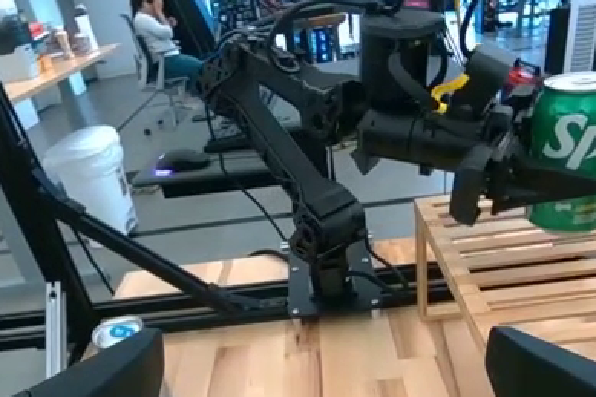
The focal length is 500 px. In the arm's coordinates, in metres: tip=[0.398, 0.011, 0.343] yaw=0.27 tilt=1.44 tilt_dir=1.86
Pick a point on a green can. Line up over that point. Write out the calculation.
Green can: at (579, 129)
Going straight down, the gripper lands: below the image
Gap right in the image ≈ 0.204 m
Gap up in the image ≈ 0.278 m
Image right, in the arm's axes = (cos(yaw), sin(yaw)) = (cos(0.27), sin(0.27)) = (0.964, 0.267)
Image up, in the arm's axes = (-sin(yaw), cos(yaw)) = (-0.267, 0.964)
Move = gap right × image right + gap up × image up = 0.204 × (0.964, 0.267) + 0.278 × (-0.267, 0.964) = (0.122, 0.322) m
New position = tip + move = (0.398, 0.011) + (0.122, 0.322) = (0.520, 0.333) m
Distance to move = √(0.122² + 0.322²) = 0.344 m
Lined up before moving (within 0.02 m)? 0.344 ≥ 0.02, so no
